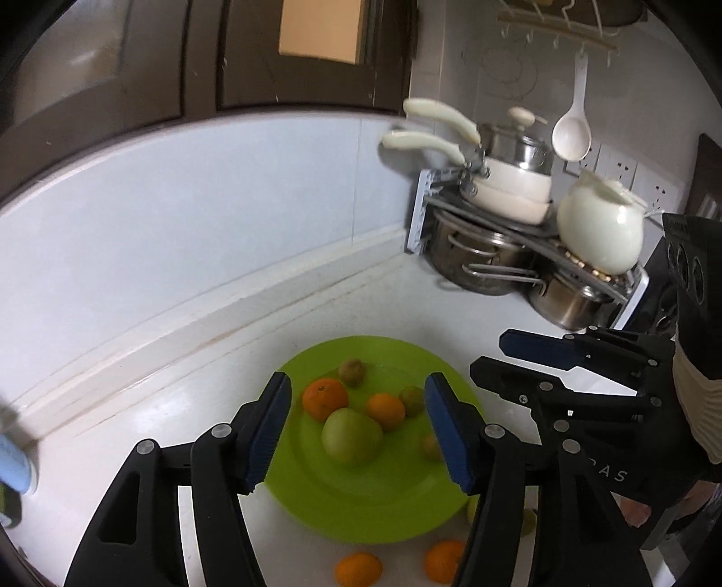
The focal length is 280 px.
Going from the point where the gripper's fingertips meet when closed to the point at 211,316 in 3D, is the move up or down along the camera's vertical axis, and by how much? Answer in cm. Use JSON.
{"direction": "up", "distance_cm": 2.3}

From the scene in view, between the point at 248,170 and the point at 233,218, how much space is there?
2.22 inches

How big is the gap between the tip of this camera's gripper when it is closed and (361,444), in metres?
0.098

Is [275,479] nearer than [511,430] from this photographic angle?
Yes

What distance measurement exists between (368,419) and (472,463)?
5.97 inches

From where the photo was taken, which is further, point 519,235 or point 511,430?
point 519,235

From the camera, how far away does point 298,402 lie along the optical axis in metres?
0.255

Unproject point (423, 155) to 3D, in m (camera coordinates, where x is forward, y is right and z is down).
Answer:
(0.436, 0.116, -0.272)

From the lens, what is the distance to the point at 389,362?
302 millimetres

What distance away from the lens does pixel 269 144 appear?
253mm

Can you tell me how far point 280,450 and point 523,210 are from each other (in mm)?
440

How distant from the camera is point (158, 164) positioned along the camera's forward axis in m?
0.181

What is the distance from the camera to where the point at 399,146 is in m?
0.341

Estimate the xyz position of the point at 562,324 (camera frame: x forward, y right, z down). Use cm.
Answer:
(38.3, 35.3, 3.1)

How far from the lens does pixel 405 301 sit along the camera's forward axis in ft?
1.350

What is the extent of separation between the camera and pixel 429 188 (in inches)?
17.02

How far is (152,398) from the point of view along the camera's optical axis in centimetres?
23.8

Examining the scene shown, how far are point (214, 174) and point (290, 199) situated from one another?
0.106 m

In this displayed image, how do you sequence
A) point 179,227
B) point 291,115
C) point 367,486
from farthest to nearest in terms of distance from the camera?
point 291,115
point 179,227
point 367,486

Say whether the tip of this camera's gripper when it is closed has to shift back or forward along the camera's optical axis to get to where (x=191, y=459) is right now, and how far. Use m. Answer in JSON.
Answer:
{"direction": "back", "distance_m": 0.072}

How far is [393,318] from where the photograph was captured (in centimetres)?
38.0

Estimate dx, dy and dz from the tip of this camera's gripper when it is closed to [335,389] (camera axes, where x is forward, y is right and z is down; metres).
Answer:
(0.110, -0.020, 0.040)

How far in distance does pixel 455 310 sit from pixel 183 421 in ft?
1.276

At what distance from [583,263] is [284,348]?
0.428m

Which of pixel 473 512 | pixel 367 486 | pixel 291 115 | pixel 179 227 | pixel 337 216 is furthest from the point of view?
pixel 337 216

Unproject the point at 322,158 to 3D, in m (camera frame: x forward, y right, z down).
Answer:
(0.312, -0.045, -0.187)

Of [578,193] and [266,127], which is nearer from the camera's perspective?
[266,127]
